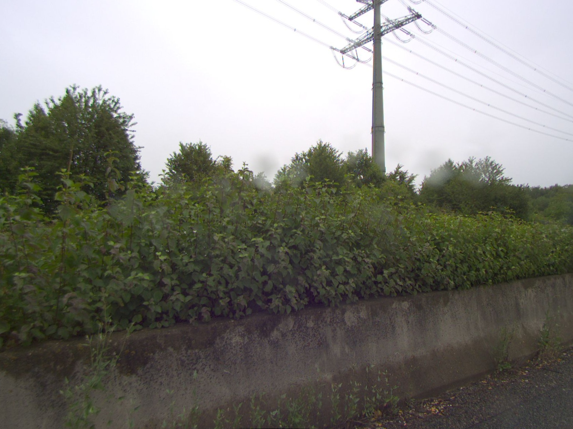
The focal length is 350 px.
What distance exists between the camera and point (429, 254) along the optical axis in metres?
3.52

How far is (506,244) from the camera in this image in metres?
4.14

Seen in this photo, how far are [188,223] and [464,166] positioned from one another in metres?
45.2

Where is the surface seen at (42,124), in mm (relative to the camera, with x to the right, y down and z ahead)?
(-17796, -6309, 25278)

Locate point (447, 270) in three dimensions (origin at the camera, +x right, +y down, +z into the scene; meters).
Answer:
(1.62, 0.54, 3.58)

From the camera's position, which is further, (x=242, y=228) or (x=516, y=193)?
(x=516, y=193)

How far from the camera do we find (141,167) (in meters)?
27.6

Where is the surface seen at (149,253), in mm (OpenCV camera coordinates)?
(-1013, 277, 2579)

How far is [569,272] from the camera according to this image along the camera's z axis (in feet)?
16.3

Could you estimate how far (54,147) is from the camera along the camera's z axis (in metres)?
24.7

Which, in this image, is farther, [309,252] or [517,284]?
[517,284]

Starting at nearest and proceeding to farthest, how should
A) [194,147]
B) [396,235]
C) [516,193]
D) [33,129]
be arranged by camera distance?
[396,235] < [33,129] < [194,147] < [516,193]

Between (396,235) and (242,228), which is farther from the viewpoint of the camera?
(396,235)

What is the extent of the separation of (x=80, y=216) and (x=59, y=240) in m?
0.22

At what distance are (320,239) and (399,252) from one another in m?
0.73

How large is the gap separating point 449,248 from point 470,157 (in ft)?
143

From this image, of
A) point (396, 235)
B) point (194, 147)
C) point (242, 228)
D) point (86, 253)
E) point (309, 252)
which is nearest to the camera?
point (86, 253)

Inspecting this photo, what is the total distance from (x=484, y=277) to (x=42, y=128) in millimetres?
30488

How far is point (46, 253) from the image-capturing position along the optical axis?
199 centimetres

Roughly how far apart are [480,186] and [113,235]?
147 ft

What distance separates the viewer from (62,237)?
1.95 meters

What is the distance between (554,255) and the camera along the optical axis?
484cm

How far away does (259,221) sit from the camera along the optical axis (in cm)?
274
